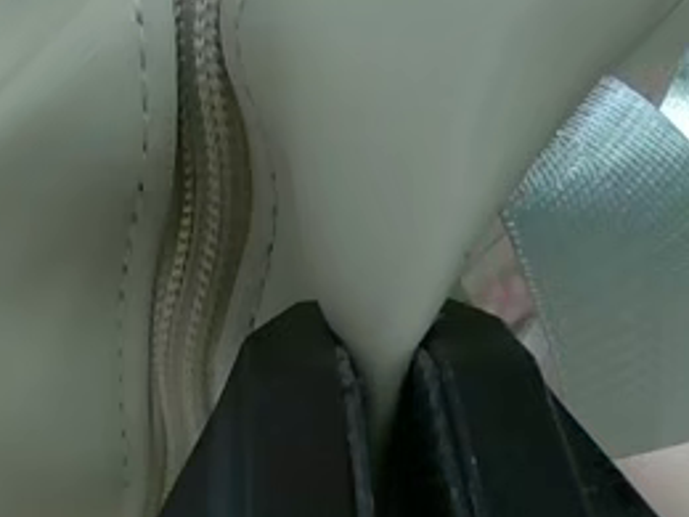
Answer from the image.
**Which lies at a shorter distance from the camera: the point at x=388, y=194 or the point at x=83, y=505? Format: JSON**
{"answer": "point at x=388, y=194"}

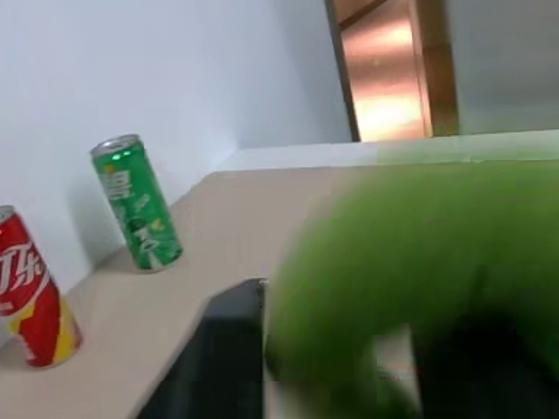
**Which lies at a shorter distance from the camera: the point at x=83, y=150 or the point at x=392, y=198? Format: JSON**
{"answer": "point at x=392, y=198"}

